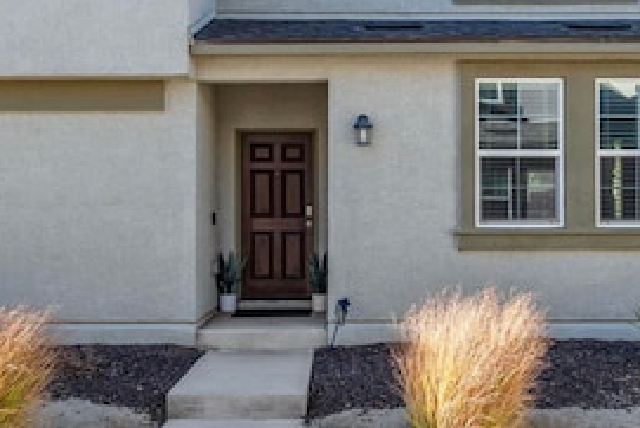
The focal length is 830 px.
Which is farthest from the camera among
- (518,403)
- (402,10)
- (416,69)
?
(402,10)

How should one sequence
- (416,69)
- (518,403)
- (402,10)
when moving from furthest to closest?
(402,10) > (416,69) > (518,403)

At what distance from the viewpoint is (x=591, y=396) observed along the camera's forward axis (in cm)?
746

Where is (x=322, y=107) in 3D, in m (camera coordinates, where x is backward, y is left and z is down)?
(-11.08, -0.03, -1.44)

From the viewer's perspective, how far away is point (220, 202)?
11028 mm

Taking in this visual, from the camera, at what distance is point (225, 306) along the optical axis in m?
10.7

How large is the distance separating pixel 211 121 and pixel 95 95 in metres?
1.66

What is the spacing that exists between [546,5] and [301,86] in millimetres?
3542

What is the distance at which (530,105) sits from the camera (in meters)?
9.76

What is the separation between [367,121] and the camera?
9445 mm

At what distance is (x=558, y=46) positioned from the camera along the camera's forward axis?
9.27 m

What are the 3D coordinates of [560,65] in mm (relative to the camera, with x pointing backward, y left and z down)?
(-9612, -2822, -1748)

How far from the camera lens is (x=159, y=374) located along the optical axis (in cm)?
836

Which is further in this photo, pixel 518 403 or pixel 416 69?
pixel 416 69

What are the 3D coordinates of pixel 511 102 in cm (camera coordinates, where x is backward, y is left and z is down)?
(-974, -227, -132)

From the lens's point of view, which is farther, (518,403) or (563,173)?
(563,173)

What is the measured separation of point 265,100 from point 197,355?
3688 millimetres

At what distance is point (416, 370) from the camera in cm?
604

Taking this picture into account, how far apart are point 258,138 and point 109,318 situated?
10.5 feet

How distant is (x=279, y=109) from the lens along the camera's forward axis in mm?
11081

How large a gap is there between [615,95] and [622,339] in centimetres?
284

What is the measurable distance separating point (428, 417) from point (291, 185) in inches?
230
